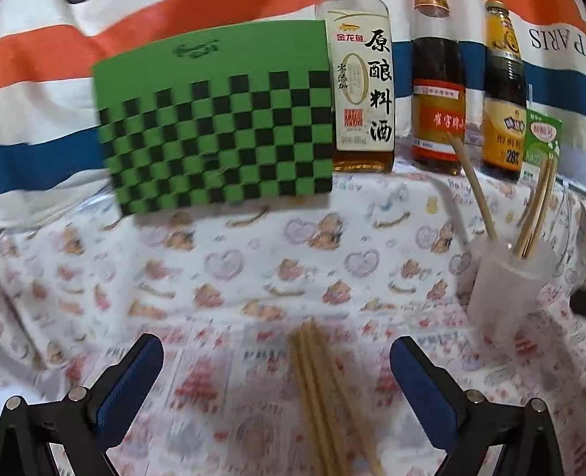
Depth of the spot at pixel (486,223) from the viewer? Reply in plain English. The range from the camera to the spot at pixel (486,223) is 20.2 cm.
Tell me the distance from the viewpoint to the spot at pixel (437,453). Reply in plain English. The depth at the spot at pixel (437,453) is 12.8 cm.
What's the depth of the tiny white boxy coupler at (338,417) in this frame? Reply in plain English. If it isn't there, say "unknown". unknown
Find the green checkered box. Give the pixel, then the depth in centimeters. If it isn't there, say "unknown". (214,127), 16.7 cm
